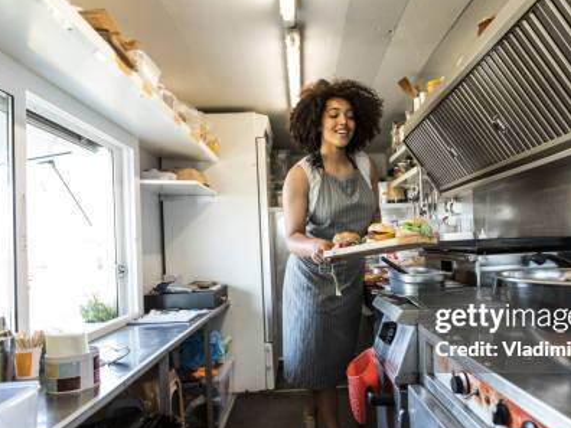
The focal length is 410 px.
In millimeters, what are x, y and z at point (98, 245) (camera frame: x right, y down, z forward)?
(-1128, 203, 2677)

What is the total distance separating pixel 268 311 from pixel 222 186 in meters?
1.15

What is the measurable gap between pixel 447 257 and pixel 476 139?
2.00 feet

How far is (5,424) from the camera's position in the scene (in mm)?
875

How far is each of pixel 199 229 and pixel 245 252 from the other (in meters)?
0.43

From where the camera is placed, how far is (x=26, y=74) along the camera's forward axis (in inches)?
67.2

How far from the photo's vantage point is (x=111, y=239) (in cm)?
272

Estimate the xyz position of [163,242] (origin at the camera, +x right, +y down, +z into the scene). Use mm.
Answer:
(-996, 250, 3572)

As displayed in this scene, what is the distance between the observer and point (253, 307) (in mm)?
3507

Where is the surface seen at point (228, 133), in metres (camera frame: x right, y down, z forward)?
(-0.47, -0.69, 3.66)

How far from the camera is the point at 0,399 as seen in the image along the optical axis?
99 cm

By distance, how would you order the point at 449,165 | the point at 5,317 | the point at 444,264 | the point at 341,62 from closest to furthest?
the point at 5,317
the point at 444,264
the point at 449,165
the point at 341,62

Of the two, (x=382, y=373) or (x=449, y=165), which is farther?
(x=449, y=165)

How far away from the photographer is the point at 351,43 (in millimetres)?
2721

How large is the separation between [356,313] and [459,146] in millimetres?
1064

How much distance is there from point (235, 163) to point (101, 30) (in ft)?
6.60

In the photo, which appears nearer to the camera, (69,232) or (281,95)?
(69,232)

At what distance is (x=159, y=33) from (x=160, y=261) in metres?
1.74

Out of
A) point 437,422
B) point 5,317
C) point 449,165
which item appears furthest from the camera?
point 449,165

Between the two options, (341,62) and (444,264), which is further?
(341,62)

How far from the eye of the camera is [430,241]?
1381mm

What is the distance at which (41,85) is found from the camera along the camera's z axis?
5.89 feet

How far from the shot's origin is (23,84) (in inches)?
66.5
